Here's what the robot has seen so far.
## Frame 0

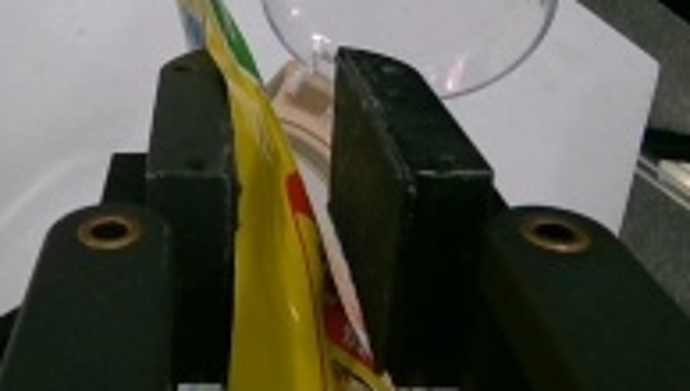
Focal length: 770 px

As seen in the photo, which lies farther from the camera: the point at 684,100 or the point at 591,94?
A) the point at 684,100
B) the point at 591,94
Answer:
A
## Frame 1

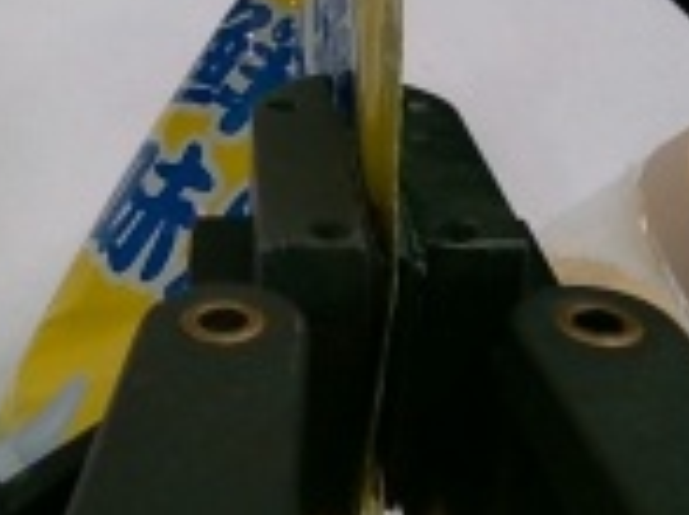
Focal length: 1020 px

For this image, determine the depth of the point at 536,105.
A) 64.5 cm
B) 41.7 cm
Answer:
B
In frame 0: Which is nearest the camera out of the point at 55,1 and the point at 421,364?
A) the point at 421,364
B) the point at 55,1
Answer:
A
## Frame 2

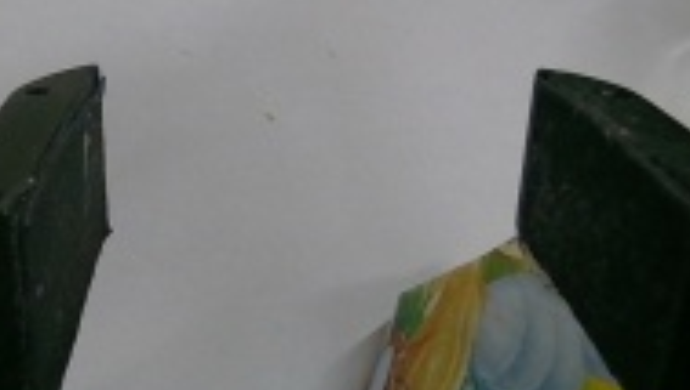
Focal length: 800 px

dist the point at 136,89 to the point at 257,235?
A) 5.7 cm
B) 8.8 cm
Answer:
A
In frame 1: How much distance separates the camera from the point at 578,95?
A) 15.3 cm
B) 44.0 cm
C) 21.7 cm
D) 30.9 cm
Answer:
B
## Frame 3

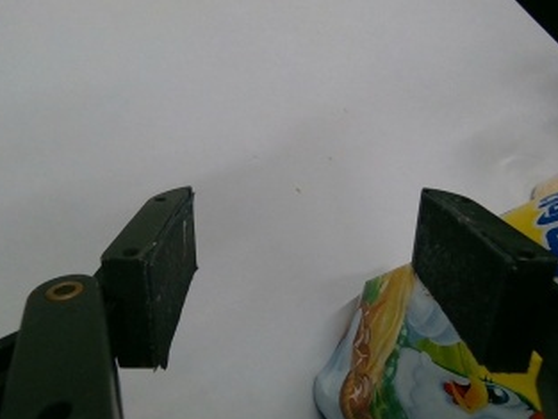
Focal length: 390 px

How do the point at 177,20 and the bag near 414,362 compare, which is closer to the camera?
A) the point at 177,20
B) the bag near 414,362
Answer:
B
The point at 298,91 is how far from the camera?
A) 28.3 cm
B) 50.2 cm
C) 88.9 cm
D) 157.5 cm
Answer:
A
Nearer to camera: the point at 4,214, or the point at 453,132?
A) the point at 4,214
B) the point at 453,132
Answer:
A
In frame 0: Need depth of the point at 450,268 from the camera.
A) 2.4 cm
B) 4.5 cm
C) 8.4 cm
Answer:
C
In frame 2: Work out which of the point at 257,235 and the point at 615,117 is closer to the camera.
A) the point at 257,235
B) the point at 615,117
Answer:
B
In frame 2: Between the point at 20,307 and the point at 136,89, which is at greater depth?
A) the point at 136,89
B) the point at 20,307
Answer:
A
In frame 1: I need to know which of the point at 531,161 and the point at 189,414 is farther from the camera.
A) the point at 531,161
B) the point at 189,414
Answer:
A
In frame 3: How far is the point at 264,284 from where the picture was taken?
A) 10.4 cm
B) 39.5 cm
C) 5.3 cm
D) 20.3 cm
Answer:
D
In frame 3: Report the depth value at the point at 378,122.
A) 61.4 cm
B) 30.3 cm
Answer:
B
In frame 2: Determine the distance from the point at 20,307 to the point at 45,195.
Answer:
1.2 cm
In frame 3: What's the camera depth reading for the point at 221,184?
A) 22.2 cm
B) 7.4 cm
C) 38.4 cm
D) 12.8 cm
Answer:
A
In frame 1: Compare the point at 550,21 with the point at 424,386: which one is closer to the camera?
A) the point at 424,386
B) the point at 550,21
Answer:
A
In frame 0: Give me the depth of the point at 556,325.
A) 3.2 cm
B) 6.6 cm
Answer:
B
